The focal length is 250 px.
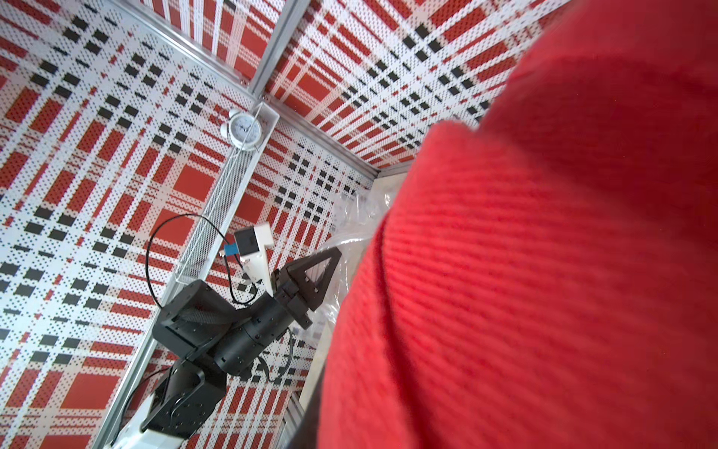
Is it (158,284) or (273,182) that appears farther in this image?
(273,182)

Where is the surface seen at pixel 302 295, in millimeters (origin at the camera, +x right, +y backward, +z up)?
(-82, -351, -96)

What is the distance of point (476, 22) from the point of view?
380mm

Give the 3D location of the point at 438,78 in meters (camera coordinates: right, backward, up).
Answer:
(0.155, -0.500, 0.264)

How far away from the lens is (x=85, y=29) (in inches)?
21.11

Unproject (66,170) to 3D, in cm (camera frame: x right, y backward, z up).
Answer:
(-61.2, -52.1, 9.8)

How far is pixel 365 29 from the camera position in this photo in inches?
17.67

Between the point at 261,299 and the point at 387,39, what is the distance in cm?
45.9

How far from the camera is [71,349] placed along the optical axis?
53.0 cm

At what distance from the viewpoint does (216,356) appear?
318 mm

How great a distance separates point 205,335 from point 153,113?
572mm

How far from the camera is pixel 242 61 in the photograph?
0.637 meters

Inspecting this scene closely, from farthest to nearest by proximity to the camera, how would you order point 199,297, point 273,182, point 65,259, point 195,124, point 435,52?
point 273,182 → point 195,124 → point 65,259 → point 435,52 → point 199,297

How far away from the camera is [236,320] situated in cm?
32.1

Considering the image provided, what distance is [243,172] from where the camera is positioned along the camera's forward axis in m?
0.646

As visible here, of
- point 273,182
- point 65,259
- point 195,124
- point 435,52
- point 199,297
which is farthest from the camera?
point 273,182

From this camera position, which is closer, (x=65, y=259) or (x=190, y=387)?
(x=190, y=387)

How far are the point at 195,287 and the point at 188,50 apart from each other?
617mm

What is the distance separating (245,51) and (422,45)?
0.427 meters

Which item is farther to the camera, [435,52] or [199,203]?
[199,203]

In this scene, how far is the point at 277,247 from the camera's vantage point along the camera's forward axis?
78.0cm

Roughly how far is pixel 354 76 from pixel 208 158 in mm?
431

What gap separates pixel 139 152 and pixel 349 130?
530mm
